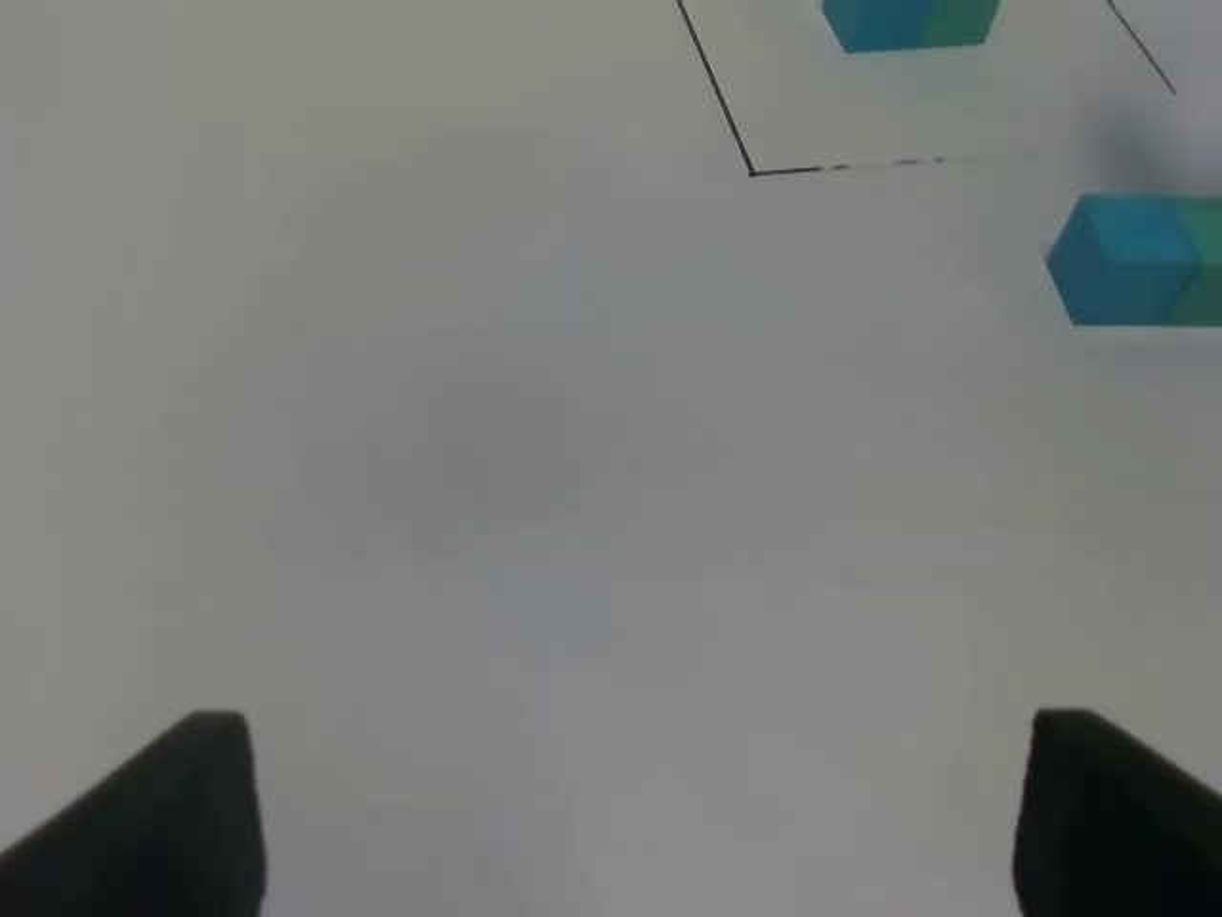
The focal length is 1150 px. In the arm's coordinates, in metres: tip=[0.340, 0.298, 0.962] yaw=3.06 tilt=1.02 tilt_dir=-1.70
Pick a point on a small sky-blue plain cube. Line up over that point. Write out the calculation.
Small sky-blue plain cube: at (1121, 262)
Spot straight below the gripper: below the image
Gap right in the image ≈ 0.221 m
Gap up in the image ≈ 0.295 m
Image right, in the arm's axes = (cos(yaw), sin(yaw)) = (cos(3.06), sin(3.06)) = (-0.997, 0.082)
Image up, in the arm's axes = (-sin(yaw), cos(yaw)) = (-0.082, -0.997)
Move = gap right · image right + gap up · image up = 0.221 · (-0.997, 0.082) + 0.295 · (-0.082, -0.997) = (-0.245, -0.276) m
Goal = tip + move = (0.340, 0.298) + (-0.245, -0.276) = (0.095, 0.022) m
Length of the move = √((-0.245)² + (-0.276)²) = 0.369 m
Lined up before moving (within 0.02 m)? 0.369 ≥ 0.02, so no
